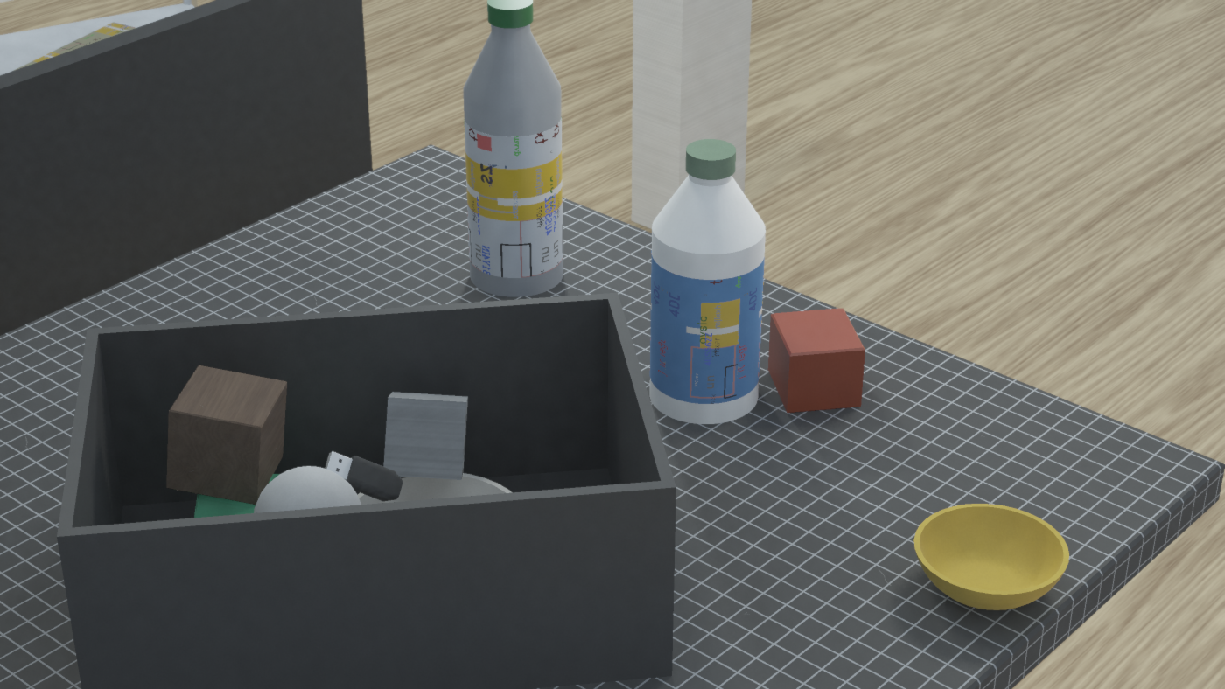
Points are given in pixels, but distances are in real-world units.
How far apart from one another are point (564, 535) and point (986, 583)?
10.34 inches

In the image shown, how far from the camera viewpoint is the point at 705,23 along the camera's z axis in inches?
114.89

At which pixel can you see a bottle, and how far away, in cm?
(706, 293), 125.4 cm

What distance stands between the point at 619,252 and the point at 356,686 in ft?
1.688

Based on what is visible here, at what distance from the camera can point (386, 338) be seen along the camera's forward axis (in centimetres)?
118.6

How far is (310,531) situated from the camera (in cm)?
101.2

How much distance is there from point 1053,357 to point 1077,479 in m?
1.551

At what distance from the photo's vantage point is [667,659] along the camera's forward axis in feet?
3.560

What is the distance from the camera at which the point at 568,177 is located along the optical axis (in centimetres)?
323.5

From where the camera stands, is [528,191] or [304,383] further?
[528,191]

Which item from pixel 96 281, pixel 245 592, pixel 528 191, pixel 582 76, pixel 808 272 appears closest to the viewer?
pixel 245 592

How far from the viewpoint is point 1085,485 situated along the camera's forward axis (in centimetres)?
124.4

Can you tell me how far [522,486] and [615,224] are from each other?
1.150ft

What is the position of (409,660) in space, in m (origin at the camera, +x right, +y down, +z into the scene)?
(-0.104, 0.161, 1.061)

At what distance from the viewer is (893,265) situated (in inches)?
117.68

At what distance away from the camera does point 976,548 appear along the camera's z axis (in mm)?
1177

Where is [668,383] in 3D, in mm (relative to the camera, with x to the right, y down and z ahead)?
(35, 24, 1297)

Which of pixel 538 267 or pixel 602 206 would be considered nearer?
pixel 538 267
